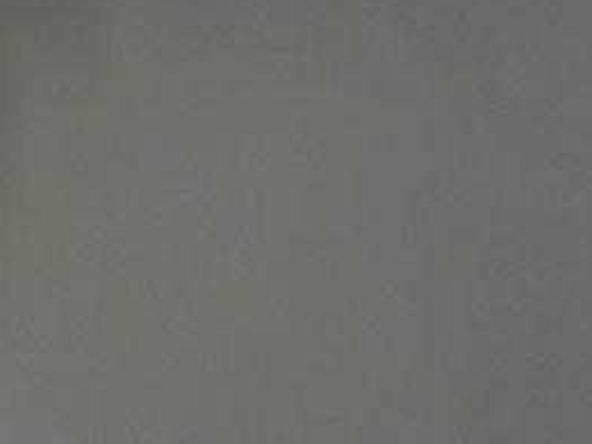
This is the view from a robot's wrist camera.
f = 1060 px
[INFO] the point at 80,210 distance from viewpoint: 17 inches
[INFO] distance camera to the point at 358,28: 17 inches
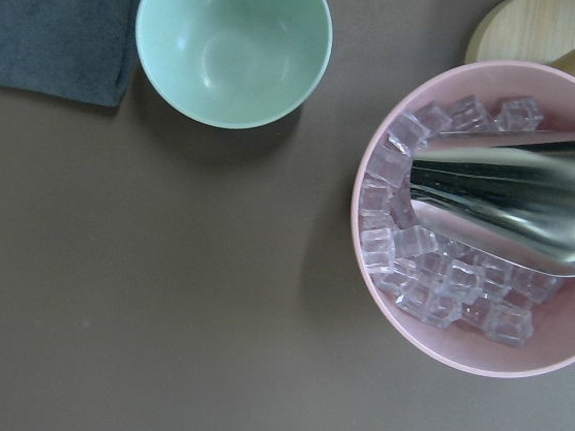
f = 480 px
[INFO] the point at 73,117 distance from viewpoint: 15 inches
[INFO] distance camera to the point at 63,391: 15 inches
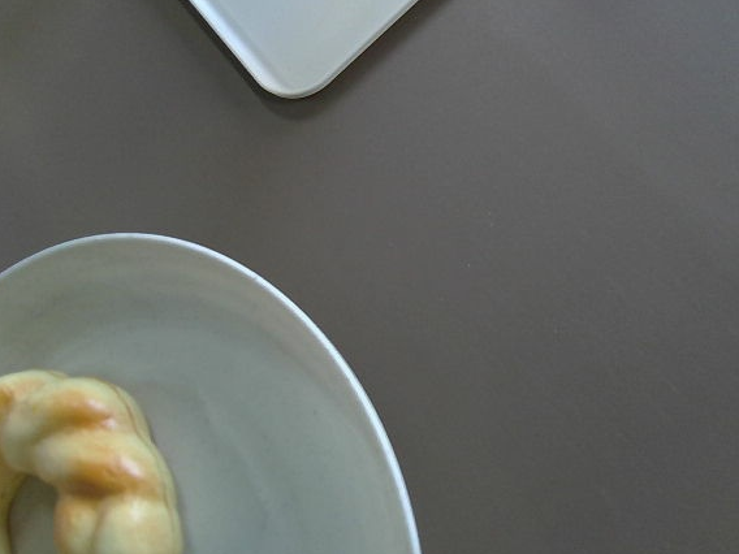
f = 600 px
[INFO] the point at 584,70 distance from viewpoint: 13 inches
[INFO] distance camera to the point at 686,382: 12 inches
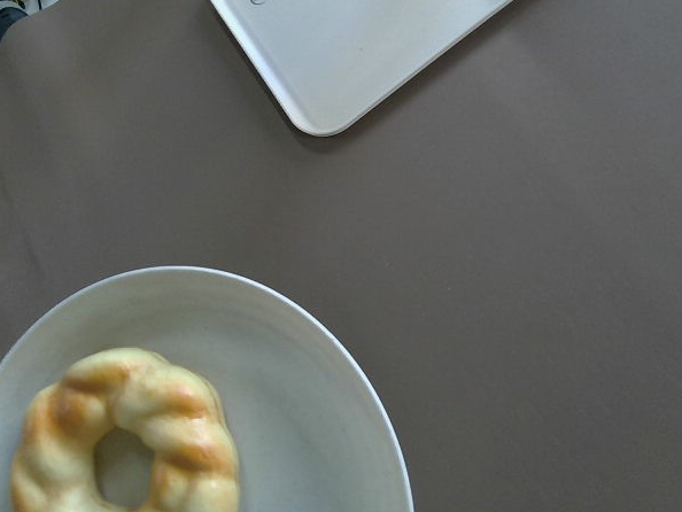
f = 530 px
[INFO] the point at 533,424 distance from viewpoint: 13 inches
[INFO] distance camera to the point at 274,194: 17 inches
